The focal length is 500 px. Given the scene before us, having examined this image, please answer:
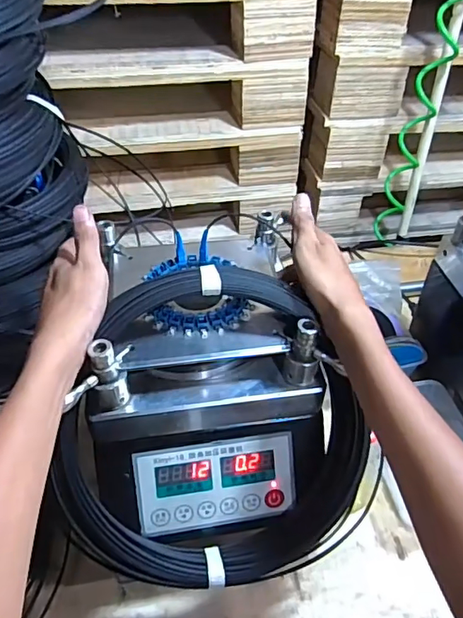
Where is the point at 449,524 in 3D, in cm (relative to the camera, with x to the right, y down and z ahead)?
(14.0, 13.8, 32.0)

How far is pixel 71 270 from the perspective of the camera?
17.03 inches

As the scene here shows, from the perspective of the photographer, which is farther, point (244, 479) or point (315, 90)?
point (315, 90)

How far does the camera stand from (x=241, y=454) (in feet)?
1.61

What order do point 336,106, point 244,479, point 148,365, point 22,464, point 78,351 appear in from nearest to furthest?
point 22,464
point 78,351
point 148,365
point 244,479
point 336,106

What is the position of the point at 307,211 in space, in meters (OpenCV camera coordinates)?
(0.073, -0.094, 0.478)

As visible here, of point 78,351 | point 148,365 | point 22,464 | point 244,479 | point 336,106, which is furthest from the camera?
point 336,106

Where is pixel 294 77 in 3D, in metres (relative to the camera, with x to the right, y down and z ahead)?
(0.110, -0.405, 0.870)

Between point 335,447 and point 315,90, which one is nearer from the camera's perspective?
point 335,447

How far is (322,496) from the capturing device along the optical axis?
476mm

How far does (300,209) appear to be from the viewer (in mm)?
479

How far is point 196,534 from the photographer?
50.4 cm

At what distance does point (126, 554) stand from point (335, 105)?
78.9 centimetres

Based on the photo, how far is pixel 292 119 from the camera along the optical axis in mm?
909

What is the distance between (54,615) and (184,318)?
35.0cm

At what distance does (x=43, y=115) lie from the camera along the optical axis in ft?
2.10

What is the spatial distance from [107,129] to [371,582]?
0.83m

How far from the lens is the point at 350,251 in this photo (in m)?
1.00

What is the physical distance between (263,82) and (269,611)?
2.587 ft

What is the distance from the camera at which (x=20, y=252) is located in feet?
2.14

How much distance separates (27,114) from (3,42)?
0.294 ft

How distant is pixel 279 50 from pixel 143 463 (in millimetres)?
705

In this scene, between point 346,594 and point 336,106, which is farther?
point 336,106
